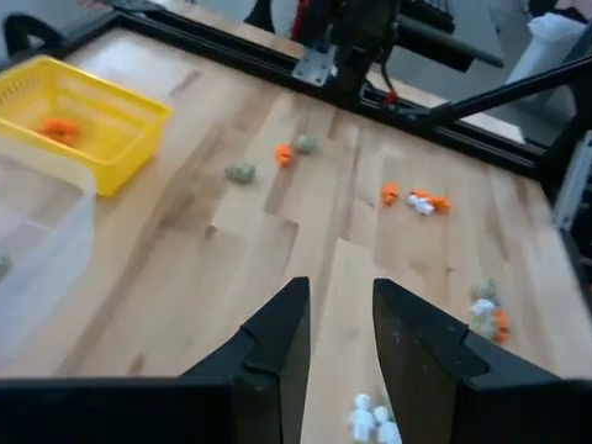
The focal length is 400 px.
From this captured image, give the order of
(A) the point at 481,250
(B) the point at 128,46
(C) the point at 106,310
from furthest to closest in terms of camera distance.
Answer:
(B) the point at 128,46 > (A) the point at 481,250 > (C) the point at 106,310

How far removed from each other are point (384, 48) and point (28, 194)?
47.4 centimetres

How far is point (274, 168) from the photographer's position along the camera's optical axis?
49.2cm

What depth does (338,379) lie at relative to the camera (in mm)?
328

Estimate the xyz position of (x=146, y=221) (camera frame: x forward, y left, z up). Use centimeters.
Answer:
(38.8, 14.4, 0.1)

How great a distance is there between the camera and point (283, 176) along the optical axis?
485 millimetres

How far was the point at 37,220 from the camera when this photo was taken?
0.356 meters

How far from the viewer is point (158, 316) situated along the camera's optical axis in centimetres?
32.6

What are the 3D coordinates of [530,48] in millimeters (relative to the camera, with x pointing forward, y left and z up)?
(2995, -1800, 1328)

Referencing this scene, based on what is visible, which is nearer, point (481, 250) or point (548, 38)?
point (481, 250)

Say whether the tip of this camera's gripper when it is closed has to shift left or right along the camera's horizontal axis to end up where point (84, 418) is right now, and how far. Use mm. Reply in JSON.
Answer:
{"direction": "left", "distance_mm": 32}

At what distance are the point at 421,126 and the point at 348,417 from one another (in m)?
0.471

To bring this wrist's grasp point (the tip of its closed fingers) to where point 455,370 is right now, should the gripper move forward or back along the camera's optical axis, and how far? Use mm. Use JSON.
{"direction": "back", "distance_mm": 49}

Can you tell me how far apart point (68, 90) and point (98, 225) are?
175 millimetres

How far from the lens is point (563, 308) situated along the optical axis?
456 mm

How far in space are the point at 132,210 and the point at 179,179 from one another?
0.066 meters

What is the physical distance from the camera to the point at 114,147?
0.442 metres

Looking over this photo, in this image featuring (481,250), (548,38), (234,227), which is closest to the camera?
(234,227)

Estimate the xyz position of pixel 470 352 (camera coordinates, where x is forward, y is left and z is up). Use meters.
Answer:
(0.065, -0.029, -0.022)

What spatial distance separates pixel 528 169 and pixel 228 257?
0.528 meters

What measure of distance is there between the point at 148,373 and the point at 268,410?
0.923 ft

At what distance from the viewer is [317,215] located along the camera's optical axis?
17.96 inches

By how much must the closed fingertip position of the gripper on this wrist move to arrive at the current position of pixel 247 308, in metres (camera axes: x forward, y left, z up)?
(0.243, 0.056, -0.056)

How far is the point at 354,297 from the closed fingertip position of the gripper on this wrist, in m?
0.289

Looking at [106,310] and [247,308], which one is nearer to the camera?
[106,310]

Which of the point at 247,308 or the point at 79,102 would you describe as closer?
the point at 247,308

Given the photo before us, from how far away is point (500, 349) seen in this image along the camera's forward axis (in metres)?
0.067
